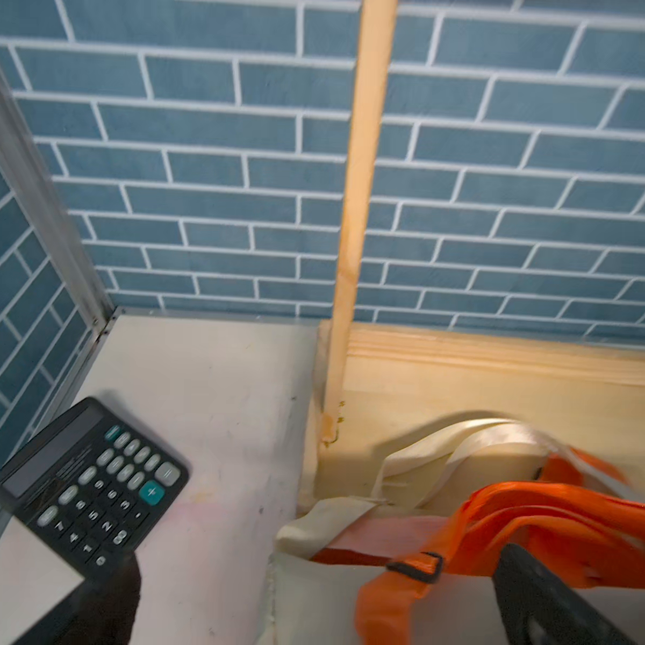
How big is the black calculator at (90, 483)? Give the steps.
Actual span ~ 15.0 cm
Edge pixels: (35, 436), (148, 532)
Apparent span = sqrt((148 - 35)**2 + (532 - 436)**2) = 148 px
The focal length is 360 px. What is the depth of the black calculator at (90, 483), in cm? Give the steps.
Depth = focal length * actual span / apparent span = 360 * 15.0 / 148 = 36.5 cm
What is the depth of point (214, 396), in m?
0.444
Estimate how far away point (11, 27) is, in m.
0.339
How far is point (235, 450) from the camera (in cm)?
40.2
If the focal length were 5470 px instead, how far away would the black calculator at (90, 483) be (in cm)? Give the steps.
Depth = focal length * actual span / apparent span = 5470 * 15.0 / 148 = 554.4 cm
